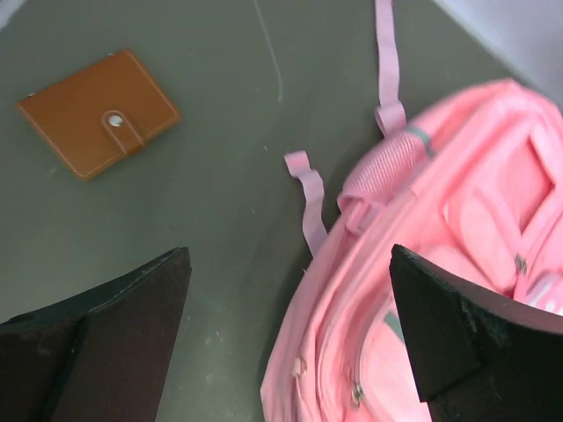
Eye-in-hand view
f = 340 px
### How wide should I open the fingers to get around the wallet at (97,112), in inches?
4.1 in

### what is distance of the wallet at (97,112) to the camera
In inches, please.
11.4 in

